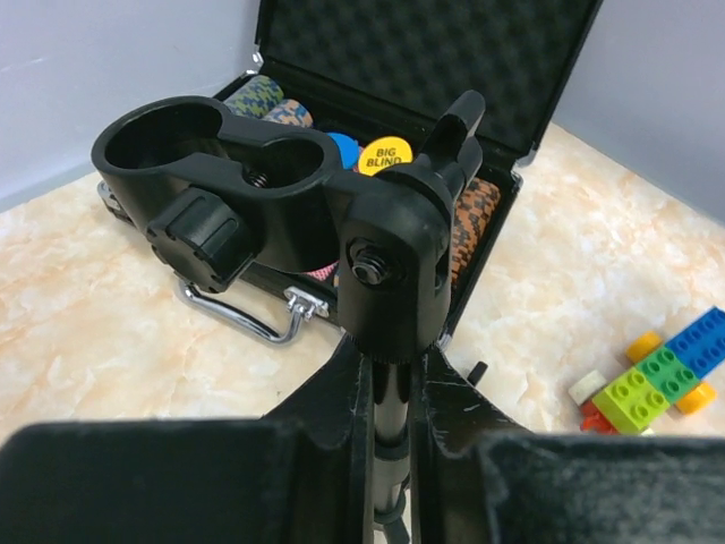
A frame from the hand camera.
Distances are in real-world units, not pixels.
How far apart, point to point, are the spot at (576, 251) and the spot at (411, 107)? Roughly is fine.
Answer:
207 mm
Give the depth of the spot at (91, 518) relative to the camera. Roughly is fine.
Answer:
31 mm
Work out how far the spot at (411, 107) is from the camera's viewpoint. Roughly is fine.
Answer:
473 mm
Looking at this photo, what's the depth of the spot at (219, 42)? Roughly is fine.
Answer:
502 mm
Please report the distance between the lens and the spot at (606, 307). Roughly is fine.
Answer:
399 mm
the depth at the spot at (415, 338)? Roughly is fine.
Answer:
95 mm
